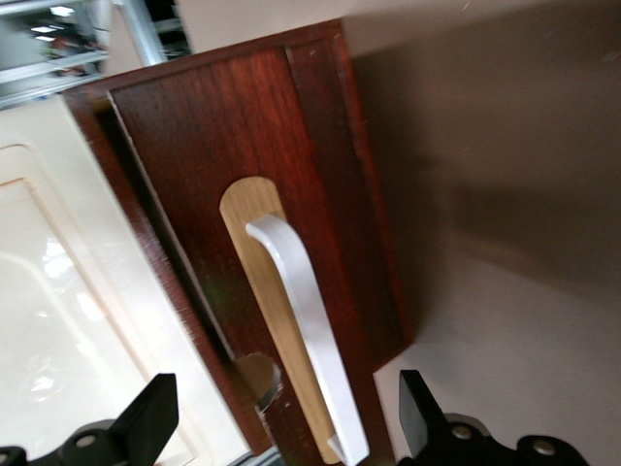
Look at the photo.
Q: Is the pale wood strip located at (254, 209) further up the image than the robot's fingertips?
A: yes
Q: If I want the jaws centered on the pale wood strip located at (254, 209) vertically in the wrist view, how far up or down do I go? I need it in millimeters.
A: 62 up
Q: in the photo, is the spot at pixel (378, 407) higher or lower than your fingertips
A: lower
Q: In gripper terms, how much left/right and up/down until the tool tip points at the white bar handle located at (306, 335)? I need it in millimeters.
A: 9 to the right / 2 up
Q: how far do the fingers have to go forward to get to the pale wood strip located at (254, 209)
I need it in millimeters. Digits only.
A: 37
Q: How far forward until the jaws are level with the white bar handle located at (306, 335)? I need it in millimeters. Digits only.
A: 21
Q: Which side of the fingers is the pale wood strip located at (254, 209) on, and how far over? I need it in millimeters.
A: 17 to the left
